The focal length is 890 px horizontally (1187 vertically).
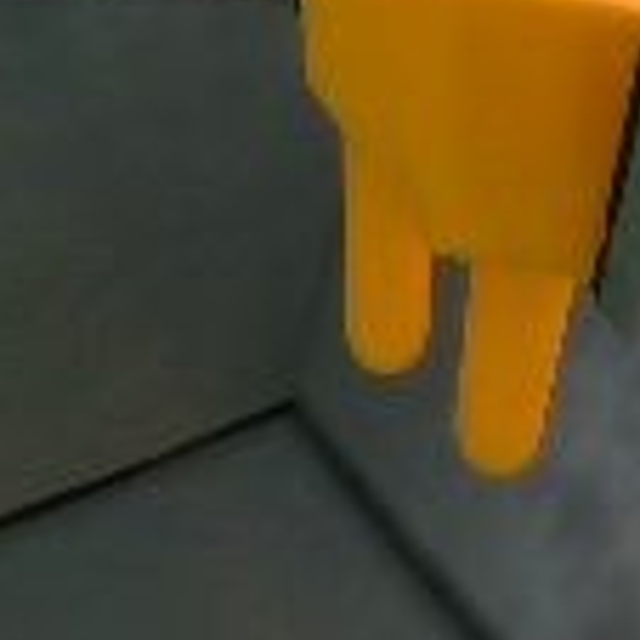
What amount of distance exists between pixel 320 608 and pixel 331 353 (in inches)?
5.70

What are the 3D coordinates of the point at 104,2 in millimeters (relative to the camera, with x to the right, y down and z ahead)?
(-122, -136, 517)

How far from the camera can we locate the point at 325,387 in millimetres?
588

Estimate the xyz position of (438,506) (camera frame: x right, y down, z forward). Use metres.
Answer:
(0.073, 0.085, 0.538)

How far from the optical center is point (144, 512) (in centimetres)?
49.9

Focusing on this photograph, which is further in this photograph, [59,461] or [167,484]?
[167,484]

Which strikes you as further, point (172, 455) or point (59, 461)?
point (172, 455)

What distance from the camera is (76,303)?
0.49 meters

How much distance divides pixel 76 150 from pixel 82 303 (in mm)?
63

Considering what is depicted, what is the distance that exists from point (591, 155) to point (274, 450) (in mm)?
459

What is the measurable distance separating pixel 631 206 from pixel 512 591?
41.7cm

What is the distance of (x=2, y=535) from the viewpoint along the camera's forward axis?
46.0cm

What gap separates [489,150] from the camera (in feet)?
0.40

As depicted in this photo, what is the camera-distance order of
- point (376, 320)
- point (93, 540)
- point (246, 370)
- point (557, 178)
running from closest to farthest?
point (557, 178) < point (376, 320) < point (93, 540) < point (246, 370)

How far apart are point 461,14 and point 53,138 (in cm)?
41.2

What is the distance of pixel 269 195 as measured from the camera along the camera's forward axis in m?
0.59

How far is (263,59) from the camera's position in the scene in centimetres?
59.4

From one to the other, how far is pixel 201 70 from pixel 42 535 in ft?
0.75

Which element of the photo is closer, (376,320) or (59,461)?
(376,320)

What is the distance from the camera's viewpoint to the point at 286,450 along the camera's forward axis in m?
0.57

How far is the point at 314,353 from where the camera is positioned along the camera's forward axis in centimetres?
59.9

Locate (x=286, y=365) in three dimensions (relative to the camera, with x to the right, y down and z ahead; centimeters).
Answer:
(-2.1, 2.2, 59.1)

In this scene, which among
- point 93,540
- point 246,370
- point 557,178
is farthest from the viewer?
point 246,370
